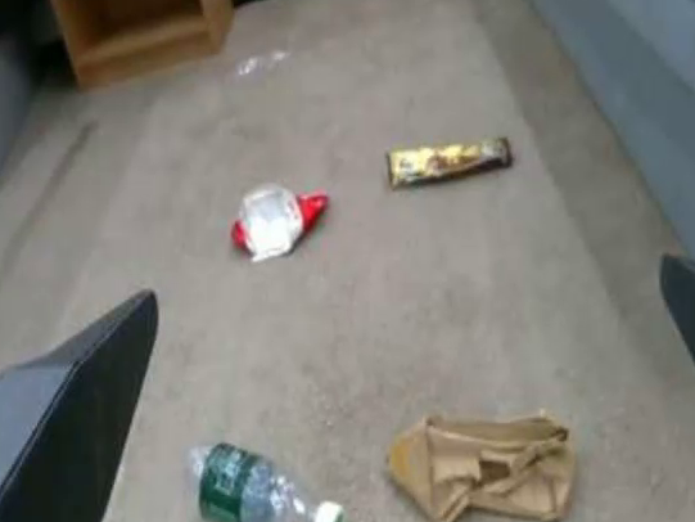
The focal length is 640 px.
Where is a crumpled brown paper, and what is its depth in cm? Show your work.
Position in the image: (483, 464)
Edge pixels: (388, 472), (575, 468)
Size in the image = √((575 − 388)² + (472 − 468)²) = 187 px
Physical size ≈ 17.8 cm
Distance = focal length × physical size / size in the image = 640 × 17.8 / 187 = 60.9 cm
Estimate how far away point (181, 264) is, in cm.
103.5
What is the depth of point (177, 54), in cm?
173.4
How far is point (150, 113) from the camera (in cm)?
151.9
